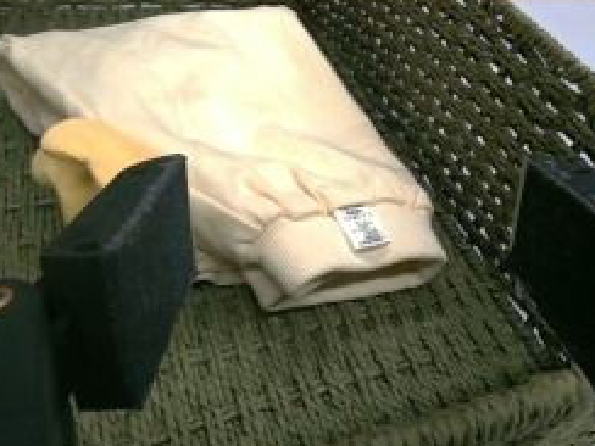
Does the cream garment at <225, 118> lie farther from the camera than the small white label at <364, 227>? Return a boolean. true
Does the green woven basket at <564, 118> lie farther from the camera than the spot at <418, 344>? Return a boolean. false
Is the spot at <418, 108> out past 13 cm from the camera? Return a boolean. true
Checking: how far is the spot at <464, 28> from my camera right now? Depth: 0.250 m.
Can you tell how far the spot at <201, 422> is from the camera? Around 0.200 m.
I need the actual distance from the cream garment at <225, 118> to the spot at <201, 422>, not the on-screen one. My estimate is 0.140 m.
